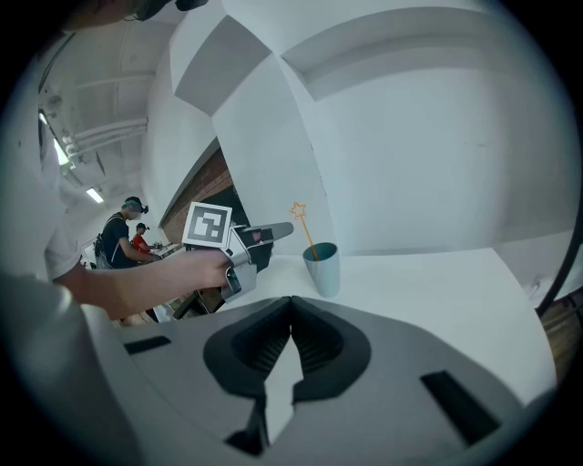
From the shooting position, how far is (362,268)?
365 mm

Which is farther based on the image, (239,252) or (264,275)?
(264,275)

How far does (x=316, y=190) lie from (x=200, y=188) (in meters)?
1.192

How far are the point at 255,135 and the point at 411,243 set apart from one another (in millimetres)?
730

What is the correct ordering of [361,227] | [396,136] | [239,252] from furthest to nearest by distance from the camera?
[361,227] → [396,136] → [239,252]

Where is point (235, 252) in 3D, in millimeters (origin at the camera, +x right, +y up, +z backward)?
(-83, -33, -195)

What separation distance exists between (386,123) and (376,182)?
21.5 cm

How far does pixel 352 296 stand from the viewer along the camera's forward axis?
29.1 cm

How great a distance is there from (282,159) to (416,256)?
0.499 m

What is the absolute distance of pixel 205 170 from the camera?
0.961m

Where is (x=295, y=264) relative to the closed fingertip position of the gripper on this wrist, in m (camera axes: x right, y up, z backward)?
(0.023, -0.071, -0.390)

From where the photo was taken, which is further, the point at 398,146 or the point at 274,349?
the point at 398,146

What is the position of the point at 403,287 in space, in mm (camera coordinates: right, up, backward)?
(258, -131, -253)

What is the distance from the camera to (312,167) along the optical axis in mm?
371

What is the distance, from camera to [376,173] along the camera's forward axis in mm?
434

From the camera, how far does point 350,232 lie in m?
0.558

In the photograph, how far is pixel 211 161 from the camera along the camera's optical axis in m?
0.859

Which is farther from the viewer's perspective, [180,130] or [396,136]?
[180,130]

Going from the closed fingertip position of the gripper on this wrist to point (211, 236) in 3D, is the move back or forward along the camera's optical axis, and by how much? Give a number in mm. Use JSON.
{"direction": "forward", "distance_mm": 76}

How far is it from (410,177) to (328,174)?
30.2 cm

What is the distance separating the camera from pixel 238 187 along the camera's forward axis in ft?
1.866

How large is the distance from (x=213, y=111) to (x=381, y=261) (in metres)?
0.876

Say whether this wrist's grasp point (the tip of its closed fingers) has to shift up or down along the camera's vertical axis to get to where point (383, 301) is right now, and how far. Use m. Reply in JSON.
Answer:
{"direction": "down", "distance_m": 0.101}

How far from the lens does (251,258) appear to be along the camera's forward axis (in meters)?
0.254

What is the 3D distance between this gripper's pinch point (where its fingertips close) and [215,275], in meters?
0.153

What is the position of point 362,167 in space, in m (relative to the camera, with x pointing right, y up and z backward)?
(0.262, 0.237, -0.450)

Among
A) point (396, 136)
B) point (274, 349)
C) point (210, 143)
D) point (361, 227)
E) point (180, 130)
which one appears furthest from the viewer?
point (180, 130)
